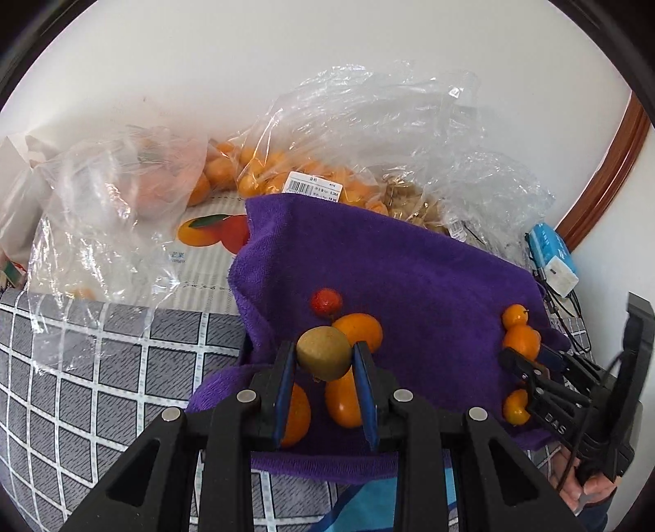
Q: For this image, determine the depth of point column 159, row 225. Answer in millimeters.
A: 158 millimeters
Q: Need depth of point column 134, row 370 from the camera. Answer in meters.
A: 0.128 meters
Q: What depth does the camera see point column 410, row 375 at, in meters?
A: 0.175 meters
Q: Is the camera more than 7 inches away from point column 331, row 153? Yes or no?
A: yes
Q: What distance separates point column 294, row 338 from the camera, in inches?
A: 6.7 inches
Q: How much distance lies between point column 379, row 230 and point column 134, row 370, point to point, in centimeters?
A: 23.1 centimeters
